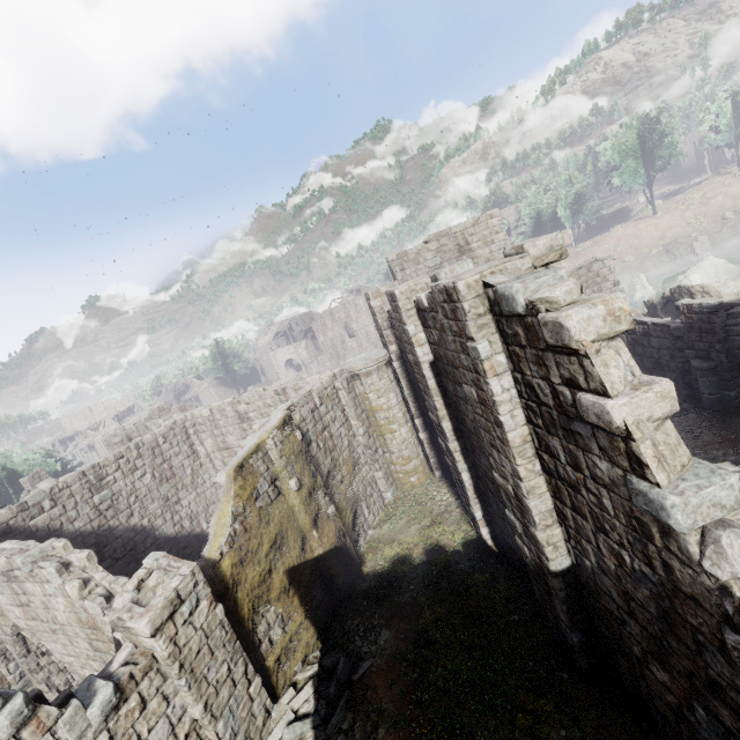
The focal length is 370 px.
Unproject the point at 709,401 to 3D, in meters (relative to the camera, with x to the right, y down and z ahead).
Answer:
(11.65, 1.09, 12.70)

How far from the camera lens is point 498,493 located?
9.42 metres

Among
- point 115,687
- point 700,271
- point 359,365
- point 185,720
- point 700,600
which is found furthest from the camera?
point 700,271

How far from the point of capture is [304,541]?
11.3 meters

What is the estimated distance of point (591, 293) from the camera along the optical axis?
21.9 metres

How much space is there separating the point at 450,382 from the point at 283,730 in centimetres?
887

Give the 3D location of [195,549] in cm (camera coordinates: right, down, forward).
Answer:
(-866, 894, 1841)

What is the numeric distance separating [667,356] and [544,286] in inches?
519

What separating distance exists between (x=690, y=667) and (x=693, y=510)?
2.52m

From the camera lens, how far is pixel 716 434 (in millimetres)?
11734

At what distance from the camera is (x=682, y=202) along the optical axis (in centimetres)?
4666

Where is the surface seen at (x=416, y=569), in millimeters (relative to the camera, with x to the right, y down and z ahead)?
(1519, 6469, 12000)

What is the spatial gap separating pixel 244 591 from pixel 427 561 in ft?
19.2

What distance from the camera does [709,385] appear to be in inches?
493

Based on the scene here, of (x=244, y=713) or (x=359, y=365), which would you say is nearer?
(x=244, y=713)

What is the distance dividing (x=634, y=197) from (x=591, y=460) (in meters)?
94.8

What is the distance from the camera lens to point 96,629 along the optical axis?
28.3 feet

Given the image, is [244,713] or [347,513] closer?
[244,713]

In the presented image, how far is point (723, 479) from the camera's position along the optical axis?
377 cm

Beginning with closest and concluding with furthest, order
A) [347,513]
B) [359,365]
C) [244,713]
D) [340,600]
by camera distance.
1. [244,713]
2. [340,600]
3. [347,513]
4. [359,365]

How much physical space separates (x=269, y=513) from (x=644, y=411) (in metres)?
9.26

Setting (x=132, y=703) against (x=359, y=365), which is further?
(x=359, y=365)

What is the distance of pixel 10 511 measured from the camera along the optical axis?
1280cm
